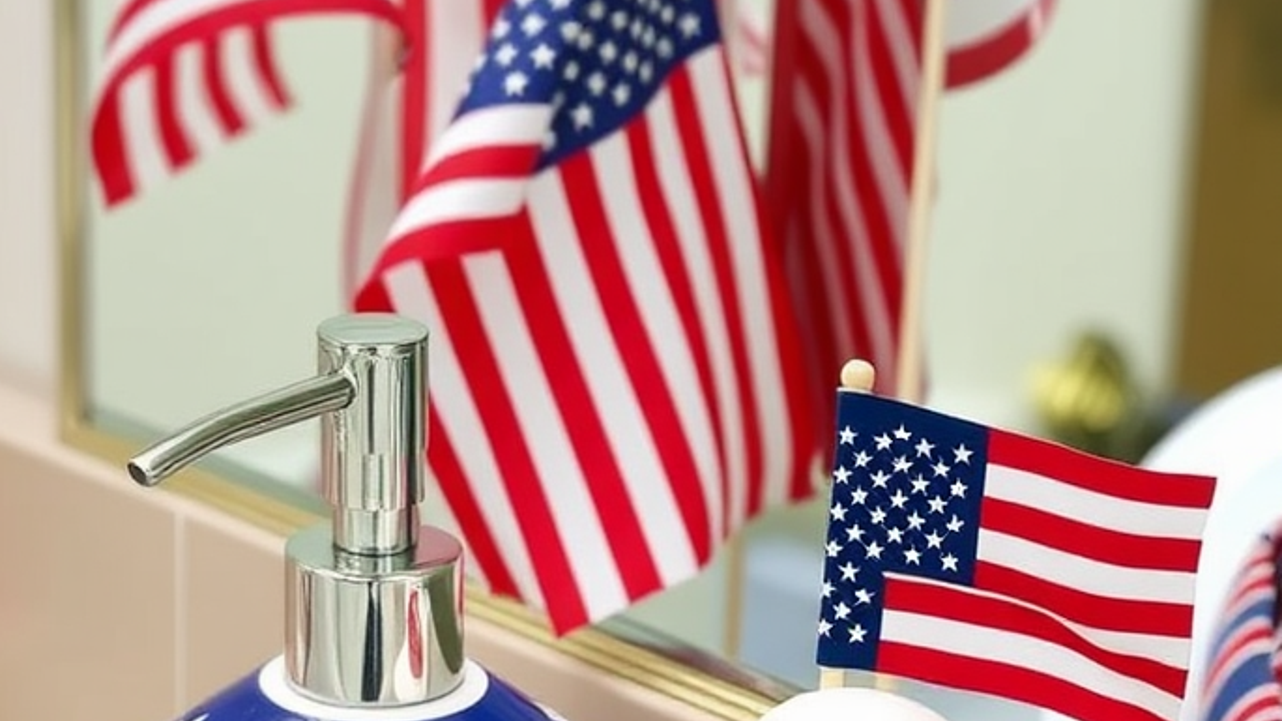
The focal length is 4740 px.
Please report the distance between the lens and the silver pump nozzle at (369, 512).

About 80.0cm.

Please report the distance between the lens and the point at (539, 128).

About 85.8cm.

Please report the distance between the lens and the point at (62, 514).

About 102.0cm.

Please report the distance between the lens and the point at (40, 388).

About 107.2cm.

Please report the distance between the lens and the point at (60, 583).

About 102.5cm.

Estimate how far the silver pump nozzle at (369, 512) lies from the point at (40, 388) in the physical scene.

About 28.4cm.

